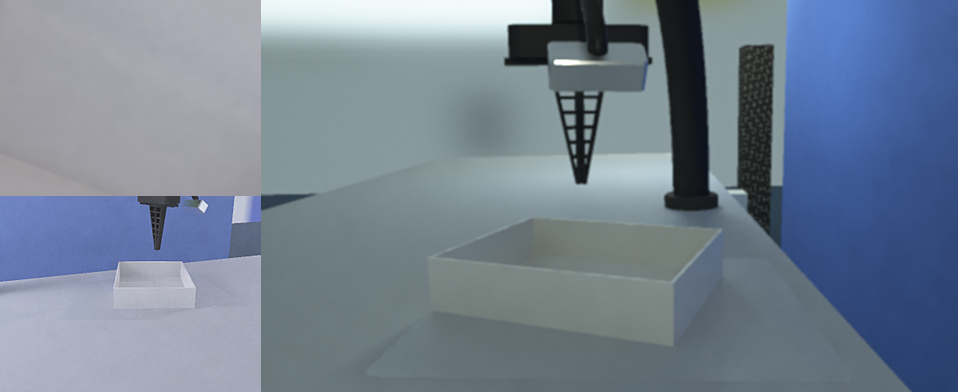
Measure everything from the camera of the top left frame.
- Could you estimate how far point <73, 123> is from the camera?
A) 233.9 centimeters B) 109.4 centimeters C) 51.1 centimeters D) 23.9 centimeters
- D
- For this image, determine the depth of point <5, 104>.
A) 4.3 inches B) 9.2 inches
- B
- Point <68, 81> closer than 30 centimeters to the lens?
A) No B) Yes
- B
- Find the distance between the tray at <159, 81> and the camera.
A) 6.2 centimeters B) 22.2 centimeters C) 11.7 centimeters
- B
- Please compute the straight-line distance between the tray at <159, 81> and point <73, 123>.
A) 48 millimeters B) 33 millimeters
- A
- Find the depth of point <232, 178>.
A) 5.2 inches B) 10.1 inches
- B
